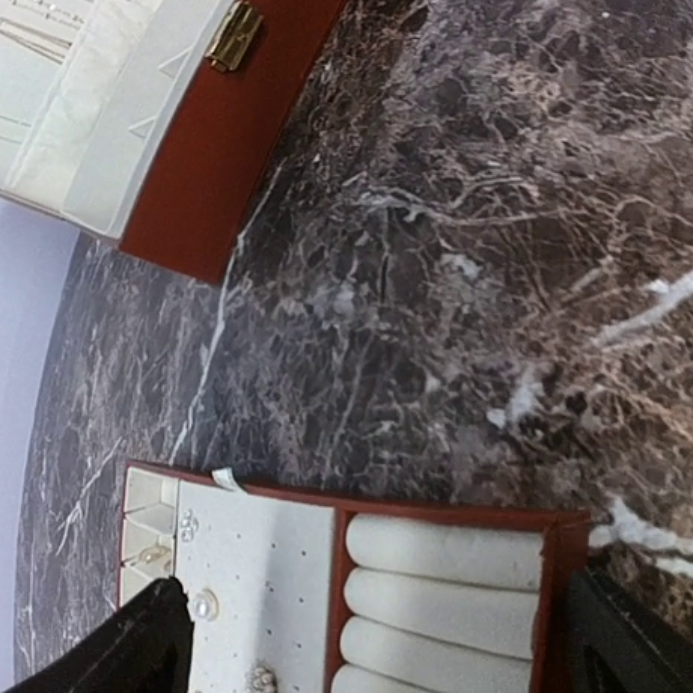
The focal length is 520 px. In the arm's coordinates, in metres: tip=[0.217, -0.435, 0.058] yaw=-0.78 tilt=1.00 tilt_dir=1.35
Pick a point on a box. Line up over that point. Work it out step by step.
Box: at (116, 101)
Going straight down, the gripper lands at: (442, 593)
Offset right in the image ≈ -0.230 m
Offset up in the image ≈ 0.302 m
Image right, in the arm's axes = (cos(yaw), sin(yaw)) = (cos(-0.78), sin(-0.78)) = (0.711, -0.703)
Image up, in the arm's axes = (-sin(yaw), cos(yaw)) = (0.703, 0.711)
Move = offset right * image right + offset up * image up = -0.230 * (0.711, -0.703) + 0.302 * (0.703, 0.711) = (0.049, 0.376) m
New position = tip + move = (0.217, -0.435) + (0.049, 0.376) = (0.266, -0.059) m
Length of the move = sqrt(0.049^2 + 0.376^2) = 0.379 m
Lined up already (within 0.02 m)? 0.379 >= 0.02, so no
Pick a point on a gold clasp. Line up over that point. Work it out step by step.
Gold clasp: at (240, 26)
Going straight down, the gripper lands at: (442, 593)
Offset right in the image ≈ -0.070 m
Offset up in the image ≈ 0.233 m
Image right, in the arm's axes = (cos(yaw), sin(yaw)) = (cos(-0.78), sin(-0.78)) = (0.711, -0.703)
Image up, in the arm's axes = (-sin(yaw), cos(yaw)) = (0.703, 0.711)
Move = offset right * image right + offset up * image up = -0.070 * (0.711, -0.703) + 0.233 * (0.703, 0.711) = (0.114, 0.215) m
New position = tip + move = (0.217, -0.435) + (0.114, 0.215) = (0.331, -0.220) m
Length of the move = sqrt(0.114^2 + 0.215^2) = 0.243 m
Lined up already (within 0.02 m)? 0.243 >= 0.02, so no
